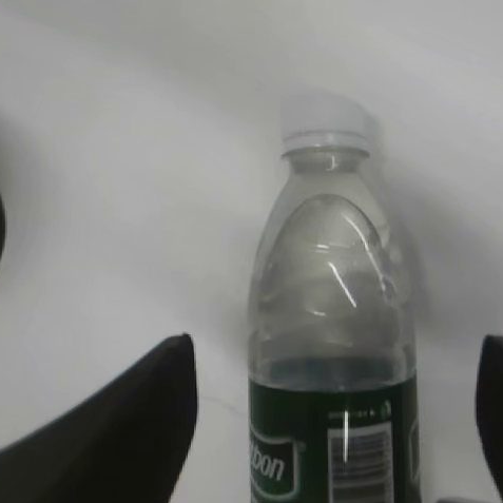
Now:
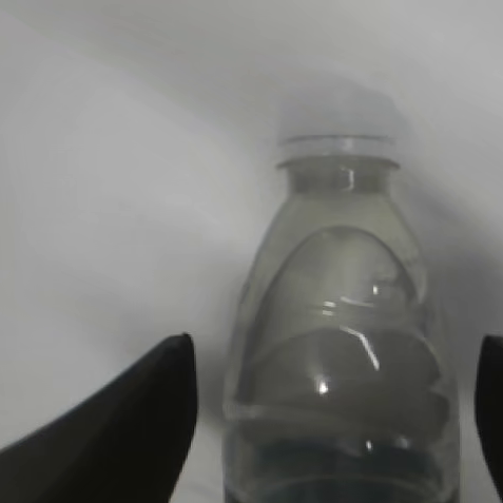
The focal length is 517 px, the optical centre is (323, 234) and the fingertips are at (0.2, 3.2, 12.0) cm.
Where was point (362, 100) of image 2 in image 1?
[340, 105]
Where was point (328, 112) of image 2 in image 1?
[316, 114]
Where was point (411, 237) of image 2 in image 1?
[377, 202]
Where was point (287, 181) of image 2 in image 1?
[289, 167]
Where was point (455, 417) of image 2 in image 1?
[410, 329]
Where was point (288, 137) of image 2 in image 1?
[289, 134]
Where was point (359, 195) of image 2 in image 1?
[339, 173]
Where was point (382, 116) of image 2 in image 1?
[355, 117]
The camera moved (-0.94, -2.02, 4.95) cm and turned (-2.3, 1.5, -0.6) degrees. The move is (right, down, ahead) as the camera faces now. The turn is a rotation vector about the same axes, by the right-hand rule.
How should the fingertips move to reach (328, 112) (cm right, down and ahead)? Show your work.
Match in image 1: (316, 114)
Lens distortion: small
Corrected for the turn = (316, 114) rotated by (2.3, -1.5, 0.6) degrees = (304, 92)
Shift in x = 304 − 328 = -24 px
Pixels from centre = 304 − 323 = -19 px
Depth = (focal length × move right − pixels from centre × move ahead) / shift = (517 × (-0.94) − (-19) × 4.95) / (-24) = (-485.98 − (-94.05)) / (-24) = -391.93 / (-24) = 16.3 cm
Right of the camera = (x − centre x) × depth / focal length = (328 − 323) × 16.3 / 517 = 0.2 cm
Down from the camera = (y − centre y) × depth / focal length = (112 − 234) × 16.3 / 517 = -3.8 cm
From the fingertips = (right, down, depth) − fingertips = (0.2, -3.8, 16.3) − (0.2, 3.2, 12.0) = (0.0, -7.0, 4.3) cm
If I closed now, would that point be between the fingertips? no
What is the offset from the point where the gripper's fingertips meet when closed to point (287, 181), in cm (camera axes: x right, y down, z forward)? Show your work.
Match in image 1: (289, 167)
Lens distortion: small
Corrected for the turn = (289, 167) rotated by (2.3, -1.5, 0.6) degrees = (276, 145)
Shift in y = 145 − 181 = -36 px
Pixels from centre = 145 − 234 = -89 px
Depth = (focal length × move down − pixels from centre × move ahead) / shift = (517 × (-2.02) − (-89) × 4.95) / (-36) = (-1044.34 − (-440.55)) / (-36) = -603.79 / (-36) = 16.8 cm
Right of the camera = (x − centre x) × depth / focal length = (287 − 323) × 16.8 / 517 = -1.2 cm
Down from the camera = (y − centre y) × depth / focal length = (181 − 234) × 16.8 / 517 = -1.7 cm
From the fingertips = (right, down, depth) − fingertips = (-1.2, -1.7, 16.8) − (0.2, 3.2, 12.0) = (-1.4, -4.9, 4.8) cm
If I closed now, would that point be between the fingertips? no
